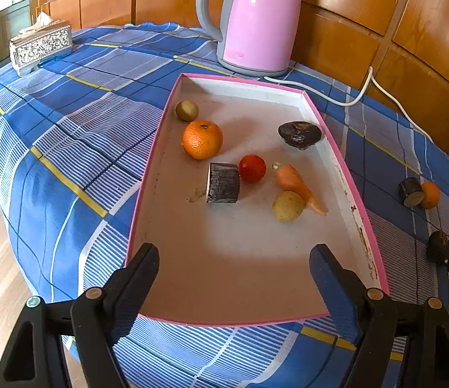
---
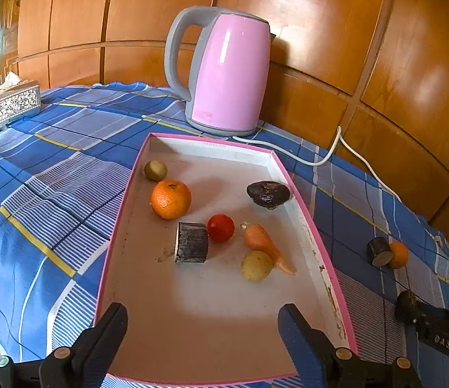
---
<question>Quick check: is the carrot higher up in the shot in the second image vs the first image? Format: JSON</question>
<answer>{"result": "no"}</answer>
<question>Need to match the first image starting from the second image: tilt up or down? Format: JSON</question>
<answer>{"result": "down"}</answer>
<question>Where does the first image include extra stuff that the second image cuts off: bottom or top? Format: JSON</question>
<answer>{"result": "bottom"}</answer>
